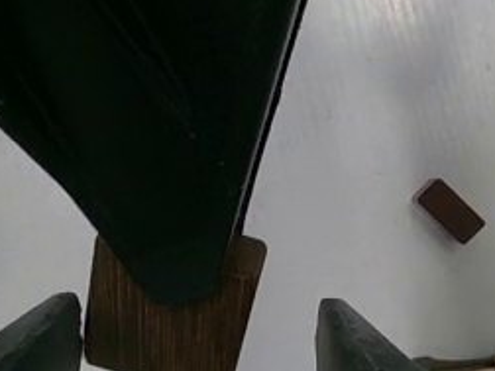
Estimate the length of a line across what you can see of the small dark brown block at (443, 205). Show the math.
True span ≈ 3.1 cm
Endpoints: (424, 186), (474, 236)
Apparent span = √((474 - 424)² + (236 - 186)²) = 71 px
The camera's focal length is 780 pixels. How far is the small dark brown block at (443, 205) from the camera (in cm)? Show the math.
Distance = focal length · true span / apparent span = 780 · 3.1 / 71 = 34.1 cm
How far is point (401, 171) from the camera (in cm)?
37.3
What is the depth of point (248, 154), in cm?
11.5
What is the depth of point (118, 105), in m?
0.112
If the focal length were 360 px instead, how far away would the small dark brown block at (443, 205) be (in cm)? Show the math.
Distance = focal length · true span / apparent span = 360 · 3.1 / 71 = 15.7 cm
